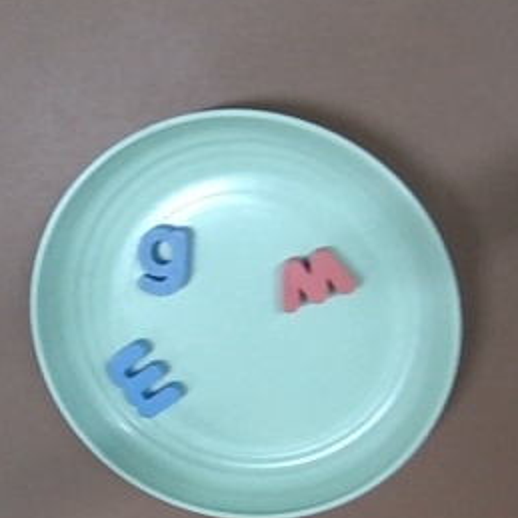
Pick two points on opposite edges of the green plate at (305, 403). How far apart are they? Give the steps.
Physical span ~ 19.9 cm
Opposite edges: (33, 315), (459, 315)
Span in the image = 459 - 33 = 426 px
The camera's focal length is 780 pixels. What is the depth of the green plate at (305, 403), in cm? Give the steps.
Depth = focal length * physical span / span in the image = 780 * 19.9 / 426 = 36.4 cm
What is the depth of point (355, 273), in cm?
36.5
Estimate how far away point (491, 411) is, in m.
0.387
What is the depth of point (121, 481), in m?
0.420
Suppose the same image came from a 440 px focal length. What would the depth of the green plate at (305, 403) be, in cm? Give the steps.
Depth = focal length * physical span / span in the image = 440 * 19.9 / 426 = 20.6 cm
